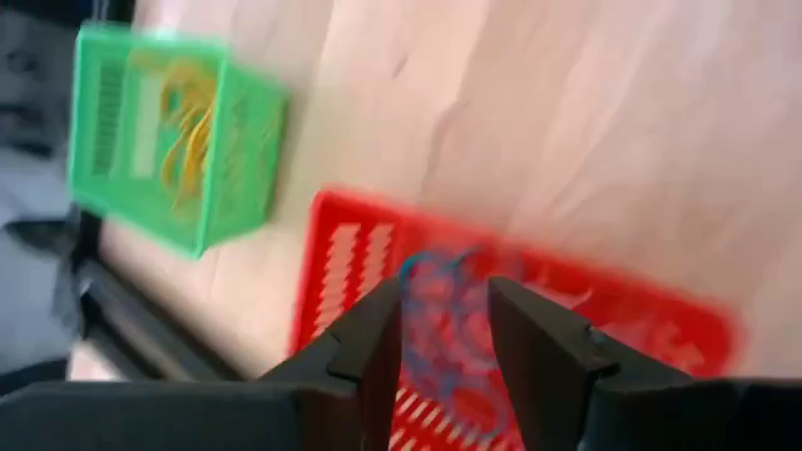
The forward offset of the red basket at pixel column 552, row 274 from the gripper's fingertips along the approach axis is 0.9 inches.
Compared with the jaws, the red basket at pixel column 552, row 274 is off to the right.
